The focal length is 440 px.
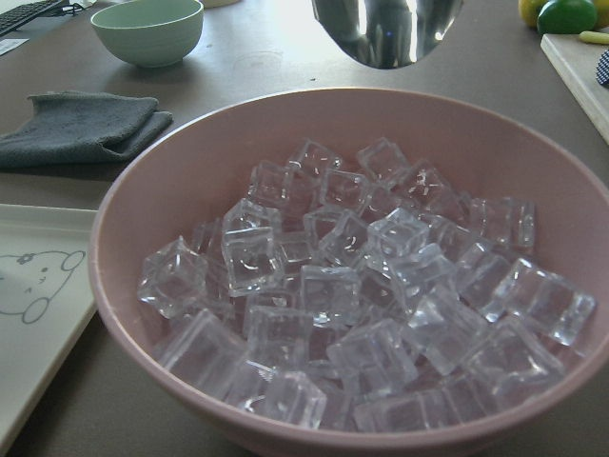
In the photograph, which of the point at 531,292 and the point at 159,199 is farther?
the point at 159,199

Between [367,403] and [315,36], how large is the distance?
1.860 ft

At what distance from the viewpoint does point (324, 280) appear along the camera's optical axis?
198mm

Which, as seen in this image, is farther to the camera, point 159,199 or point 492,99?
point 492,99

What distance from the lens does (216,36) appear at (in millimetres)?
634

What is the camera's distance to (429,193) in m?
0.244

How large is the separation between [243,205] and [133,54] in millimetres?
386

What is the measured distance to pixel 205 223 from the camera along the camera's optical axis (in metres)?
0.252

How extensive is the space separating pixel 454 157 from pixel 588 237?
8.6 cm

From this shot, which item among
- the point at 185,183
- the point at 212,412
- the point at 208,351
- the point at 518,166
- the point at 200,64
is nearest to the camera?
the point at 212,412

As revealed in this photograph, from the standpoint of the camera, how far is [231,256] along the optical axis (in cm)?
22.2

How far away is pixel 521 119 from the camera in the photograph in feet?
1.365

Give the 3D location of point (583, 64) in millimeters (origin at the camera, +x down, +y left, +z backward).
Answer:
(-177, -296, -468)

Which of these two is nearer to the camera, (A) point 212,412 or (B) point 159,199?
(A) point 212,412

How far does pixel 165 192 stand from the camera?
0.746 feet

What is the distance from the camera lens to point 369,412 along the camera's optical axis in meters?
0.151

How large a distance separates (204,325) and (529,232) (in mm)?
154

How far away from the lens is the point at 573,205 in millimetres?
191

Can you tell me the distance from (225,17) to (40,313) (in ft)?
1.933

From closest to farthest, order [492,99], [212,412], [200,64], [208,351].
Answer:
[212,412]
[208,351]
[492,99]
[200,64]

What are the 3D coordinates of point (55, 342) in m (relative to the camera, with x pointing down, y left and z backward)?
(0.061, 0.137, -0.243)

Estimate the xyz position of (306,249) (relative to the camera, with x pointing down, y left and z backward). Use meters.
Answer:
(0.010, -0.001, -0.226)

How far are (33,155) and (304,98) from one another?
0.250 metres
